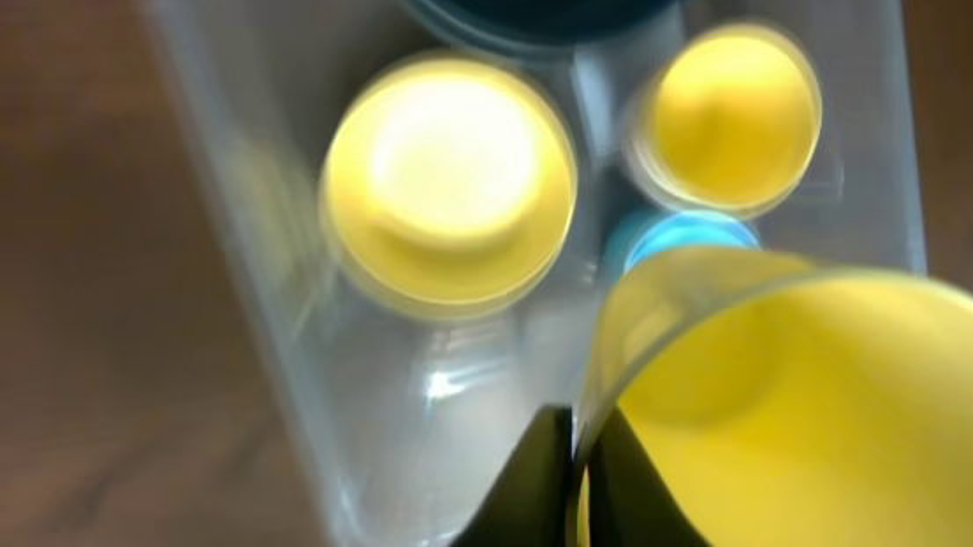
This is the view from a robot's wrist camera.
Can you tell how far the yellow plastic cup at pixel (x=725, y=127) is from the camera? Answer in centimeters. About 27.1cm.
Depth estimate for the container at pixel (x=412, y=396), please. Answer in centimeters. Maybe 36.7cm.
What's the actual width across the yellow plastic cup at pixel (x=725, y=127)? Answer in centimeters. About 8.8cm, judging by the image.
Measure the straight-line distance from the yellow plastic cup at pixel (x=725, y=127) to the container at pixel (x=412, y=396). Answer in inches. Estimated: 10.0in.
